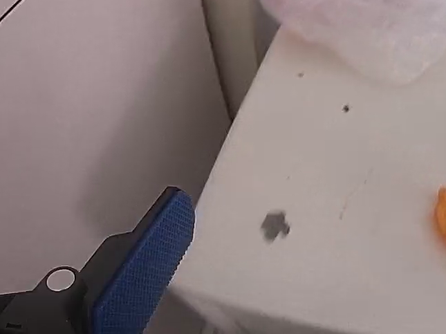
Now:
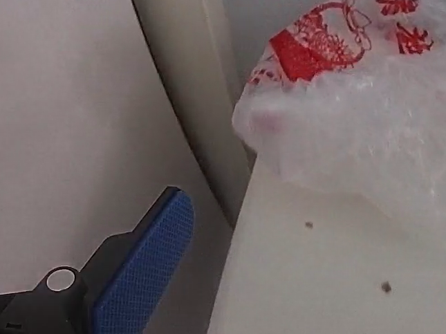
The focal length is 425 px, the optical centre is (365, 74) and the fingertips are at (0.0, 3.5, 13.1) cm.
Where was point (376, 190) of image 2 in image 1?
[344, 46]
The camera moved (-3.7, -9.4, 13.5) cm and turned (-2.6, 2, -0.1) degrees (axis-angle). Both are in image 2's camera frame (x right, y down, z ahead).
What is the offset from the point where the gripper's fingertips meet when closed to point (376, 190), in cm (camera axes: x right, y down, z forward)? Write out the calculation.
Match in image 1: (344, 46)
Lens distortion: small
Corrected for the turn = (344, 46) rotated by (2.6, -2, 0.1) degrees = (329, 26)
Shift in y = 26 - 190 = -164 px
Pixels from centre = 26 - 74 = -48 px
Depth = (focal length * move down - pixels from centre * move ahead) / shift = (425 * (-9.4) - (-48) * 13.5) / (-164) = (-3995 - (-648)) / (-164) = -3347 / (-164) = 20.4 cm
Right of the camera ~ 0.6 cm
Down from the camera ~ 5.7 cm
From the fingertips = (right, down, depth) - fingertips = (0.6, 5.7, 20.4) - (0.0, 3.5, 13.1) = (0.6, 2.2, 7.3) cm
Is that point where the fingertips would close? no
